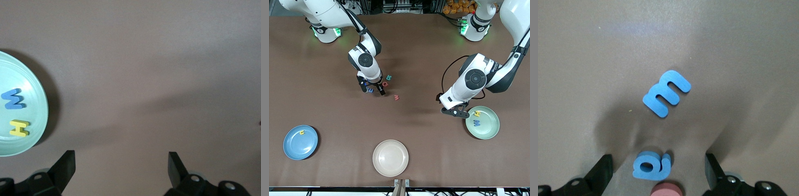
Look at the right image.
How much distance separates the camera from the blue g-shaped letter located at (652, 165)? A rough figure will do. Reply in plain English. Roughly 6 inches.
